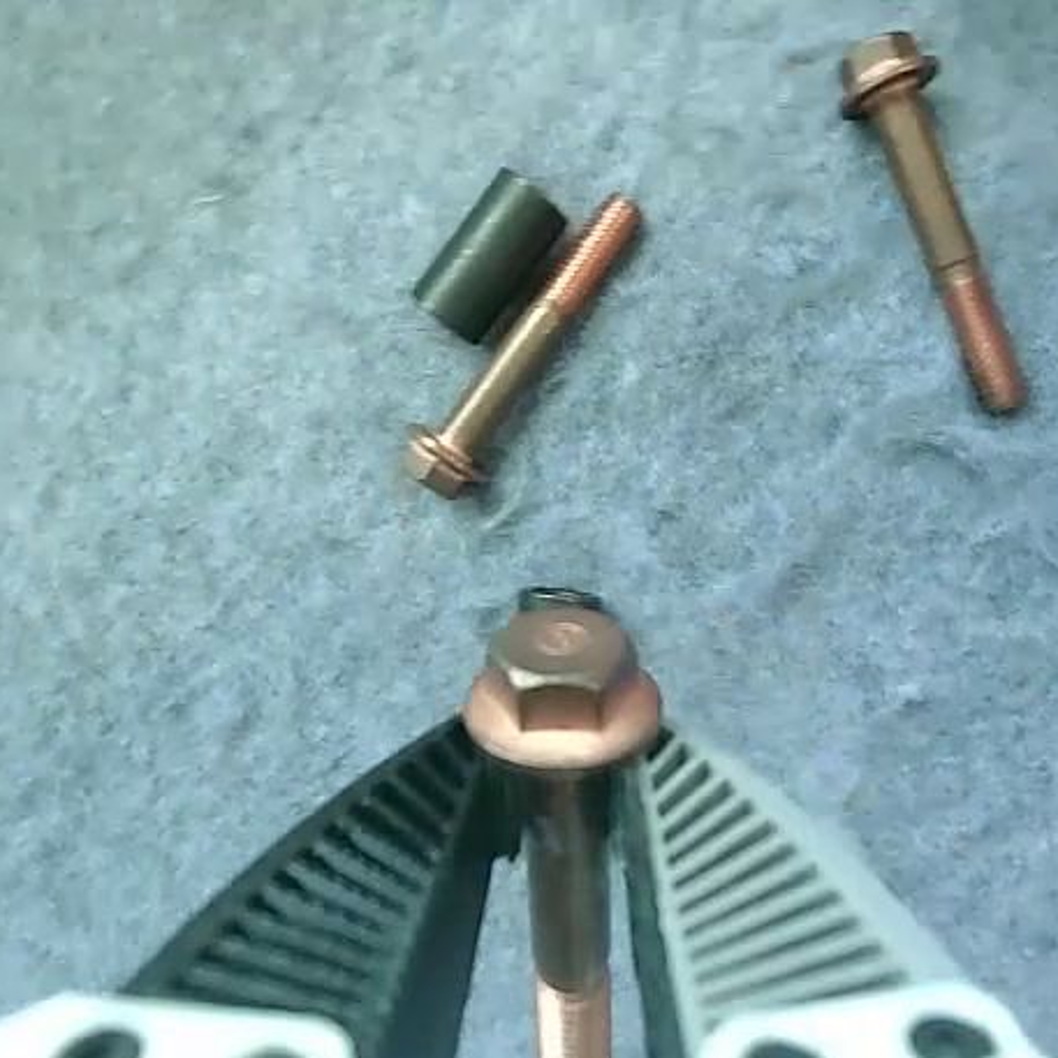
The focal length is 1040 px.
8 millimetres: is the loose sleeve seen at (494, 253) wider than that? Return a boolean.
True

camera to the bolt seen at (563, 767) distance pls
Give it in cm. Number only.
11.5

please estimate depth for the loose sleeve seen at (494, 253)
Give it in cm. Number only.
21.7

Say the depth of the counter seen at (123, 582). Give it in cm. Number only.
25.4

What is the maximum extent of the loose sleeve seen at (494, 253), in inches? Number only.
1.3

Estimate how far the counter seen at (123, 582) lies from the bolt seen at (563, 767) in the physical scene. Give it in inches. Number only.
7.0

